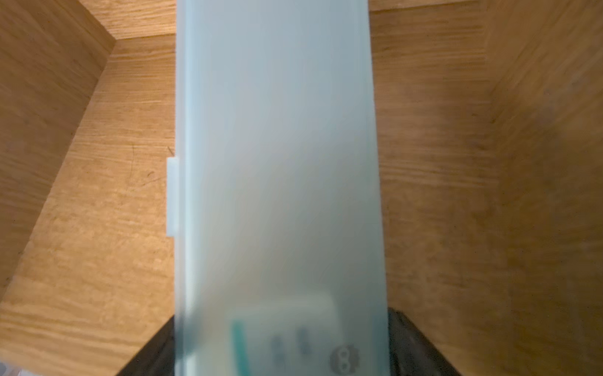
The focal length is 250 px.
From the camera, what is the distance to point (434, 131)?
0.139m

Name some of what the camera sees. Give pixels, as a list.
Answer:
- light-blue pencil case [274,156]

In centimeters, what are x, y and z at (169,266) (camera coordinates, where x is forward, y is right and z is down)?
(14.6, -8.0, 4.4)

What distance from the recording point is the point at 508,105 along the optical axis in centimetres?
12.3

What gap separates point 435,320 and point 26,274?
10.15 inches

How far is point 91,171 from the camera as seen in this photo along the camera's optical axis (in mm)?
183

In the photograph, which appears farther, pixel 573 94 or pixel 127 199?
pixel 127 199

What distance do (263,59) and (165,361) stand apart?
0.095 meters

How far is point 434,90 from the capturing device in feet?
0.480

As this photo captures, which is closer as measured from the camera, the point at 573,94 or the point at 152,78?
the point at 573,94

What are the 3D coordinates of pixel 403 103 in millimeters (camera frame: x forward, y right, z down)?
(148, 59, -46)

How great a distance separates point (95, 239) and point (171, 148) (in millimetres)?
77

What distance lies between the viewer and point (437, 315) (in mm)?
114

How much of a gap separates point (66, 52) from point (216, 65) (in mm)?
200

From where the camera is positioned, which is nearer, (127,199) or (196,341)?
(196,341)

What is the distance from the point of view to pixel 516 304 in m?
0.107

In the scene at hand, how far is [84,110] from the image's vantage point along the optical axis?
204mm

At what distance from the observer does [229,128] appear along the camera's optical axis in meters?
0.083
